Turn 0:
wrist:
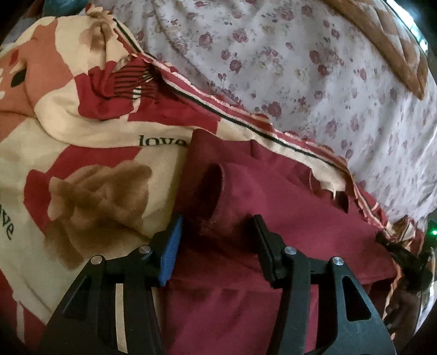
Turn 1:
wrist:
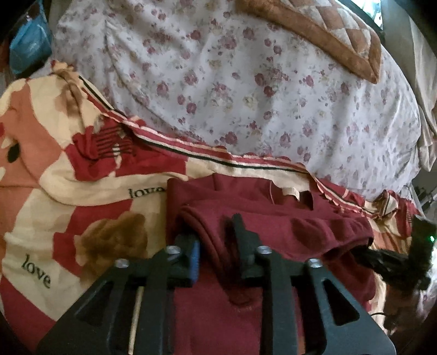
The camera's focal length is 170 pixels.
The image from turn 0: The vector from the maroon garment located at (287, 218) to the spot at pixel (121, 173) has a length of 15.6 centimetres.
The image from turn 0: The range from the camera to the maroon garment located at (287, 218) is 13.7 centimetres.
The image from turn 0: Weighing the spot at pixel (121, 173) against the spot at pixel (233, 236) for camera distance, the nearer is the spot at pixel (233, 236).
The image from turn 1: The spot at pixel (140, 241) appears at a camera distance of 17.2 centimetres.
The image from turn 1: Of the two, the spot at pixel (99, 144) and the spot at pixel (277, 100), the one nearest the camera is the spot at pixel (99, 144).
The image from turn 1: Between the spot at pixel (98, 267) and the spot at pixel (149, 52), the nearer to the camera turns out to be the spot at pixel (98, 267).
